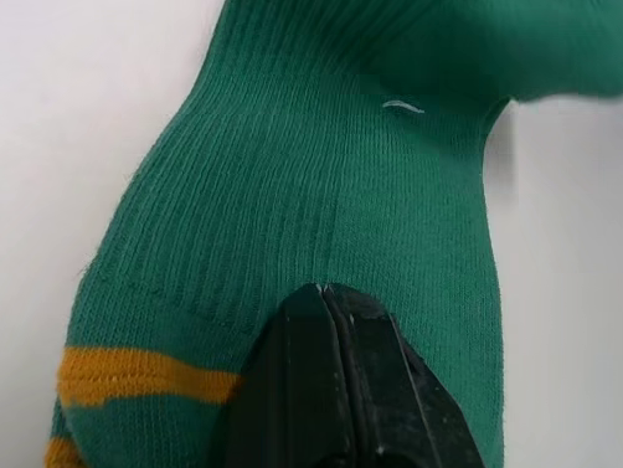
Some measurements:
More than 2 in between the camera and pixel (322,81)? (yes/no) yes
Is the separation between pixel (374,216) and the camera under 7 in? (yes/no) yes
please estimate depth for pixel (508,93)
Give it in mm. About 131 mm from the camera.
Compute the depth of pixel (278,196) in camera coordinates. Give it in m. It's roughly 0.101 m from the lens.
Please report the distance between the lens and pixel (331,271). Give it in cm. About 10.0 cm from the camera.
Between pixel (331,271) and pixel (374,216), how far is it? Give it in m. It's about 0.018 m.
